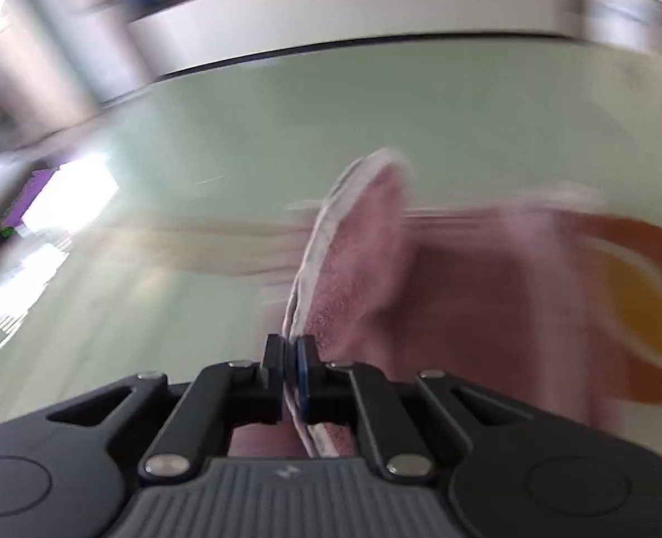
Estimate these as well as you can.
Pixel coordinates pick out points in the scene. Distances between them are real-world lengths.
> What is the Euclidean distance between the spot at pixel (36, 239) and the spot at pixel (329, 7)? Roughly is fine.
1396mm.
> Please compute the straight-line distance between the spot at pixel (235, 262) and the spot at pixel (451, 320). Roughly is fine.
165mm.
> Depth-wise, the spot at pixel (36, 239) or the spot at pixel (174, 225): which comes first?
The spot at pixel (174, 225).
